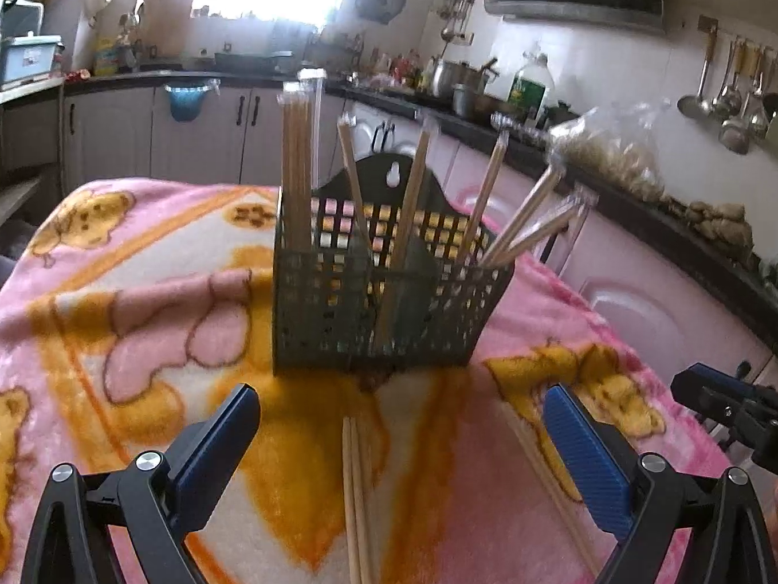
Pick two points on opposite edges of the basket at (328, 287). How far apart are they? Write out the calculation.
True size ≈ 17.6 cm
Edges: (393, 155), (393, 371)
Size in pixels = 371 - 155 = 216 px
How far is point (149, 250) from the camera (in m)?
0.336
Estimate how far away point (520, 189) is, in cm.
65.6
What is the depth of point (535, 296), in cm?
47.6
